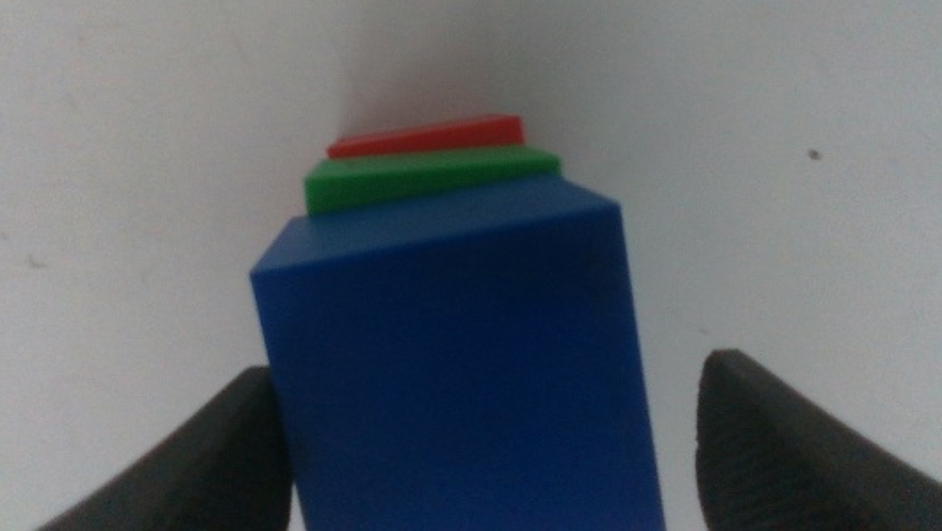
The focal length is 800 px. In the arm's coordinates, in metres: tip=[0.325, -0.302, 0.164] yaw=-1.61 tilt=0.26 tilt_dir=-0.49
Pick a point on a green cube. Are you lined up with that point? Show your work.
Green cube: at (431, 174)
Going straight down, the gripper lands at: (504, 408)
Offset right in the picture ≈ -0.004 m
Offset up in the picture ≈ 0.029 m
Picture right, in the arm's axes = (cos(yaw), sin(yaw)) = (cos(-1.61), sin(-1.61)) = (-0.039, -0.999)
Picture up, in the arm's axes = (-sin(yaw), cos(yaw)) = (0.999, -0.039)
Move = offset right * picture right + offset up * picture up = -0.004 * (-0.039, -0.999) + 0.029 * (0.999, -0.039) = (0.029, 0.003) m
Goal = tip + move = (0.325, -0.302) + (0.029, 0.003) = (0.354, -0.299) m
Length of the move = sqrt(0.029^2 + 0.003^2) = 0.029 m
Lined up (within 0.02 m)? 0.029 >= 0.02, so no
